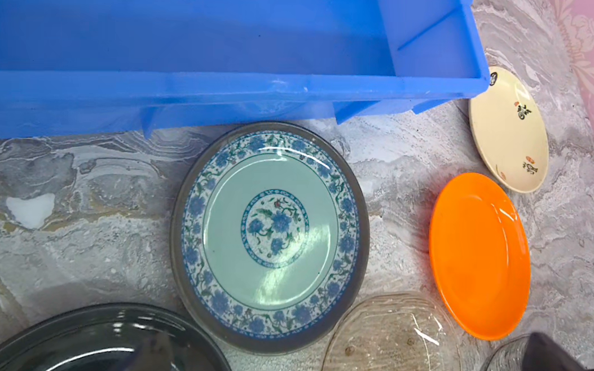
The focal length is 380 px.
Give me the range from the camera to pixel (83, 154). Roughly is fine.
0.25 metres.
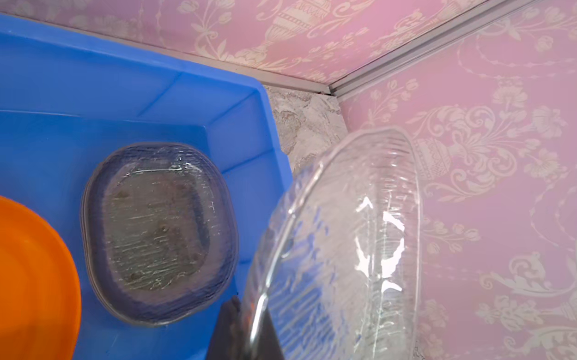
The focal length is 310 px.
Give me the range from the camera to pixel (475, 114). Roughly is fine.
0.63 metres.
